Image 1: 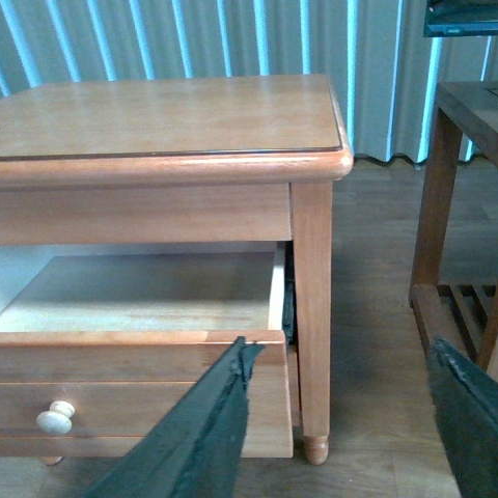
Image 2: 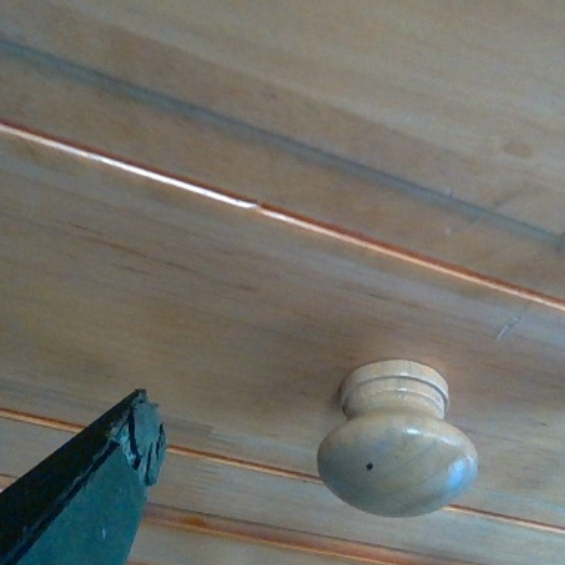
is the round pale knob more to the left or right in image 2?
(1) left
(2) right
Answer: (2)
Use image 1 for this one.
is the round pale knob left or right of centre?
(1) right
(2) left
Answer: (2)
